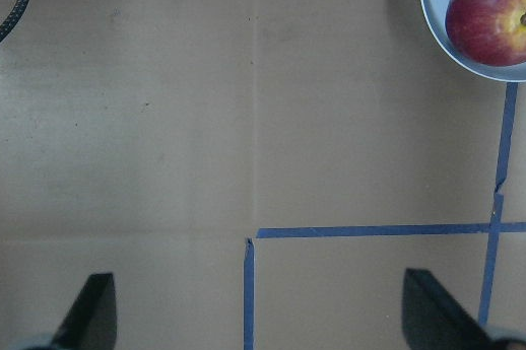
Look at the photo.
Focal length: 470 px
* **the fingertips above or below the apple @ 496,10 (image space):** below
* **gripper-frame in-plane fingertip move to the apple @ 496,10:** right 188 millimeters, up 116 millimeters
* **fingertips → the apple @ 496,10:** 292 millimeters
